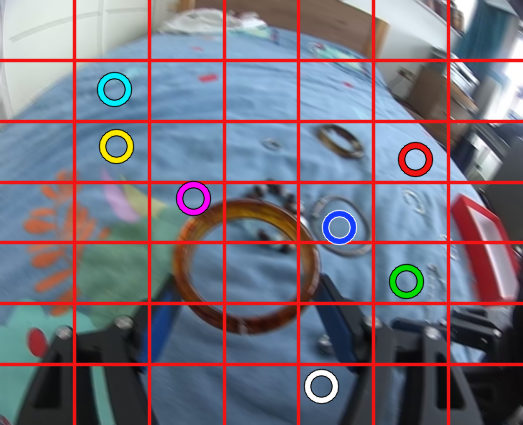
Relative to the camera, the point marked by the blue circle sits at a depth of 0.210 m.
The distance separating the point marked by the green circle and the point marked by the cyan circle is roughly 0.512 m.
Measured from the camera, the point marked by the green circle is 0.182 m away.
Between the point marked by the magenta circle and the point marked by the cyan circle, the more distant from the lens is the point marked by the cyan circle.
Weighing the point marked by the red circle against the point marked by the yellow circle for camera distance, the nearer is the point marked by the yellow circle.
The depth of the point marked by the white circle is 0.117 m.
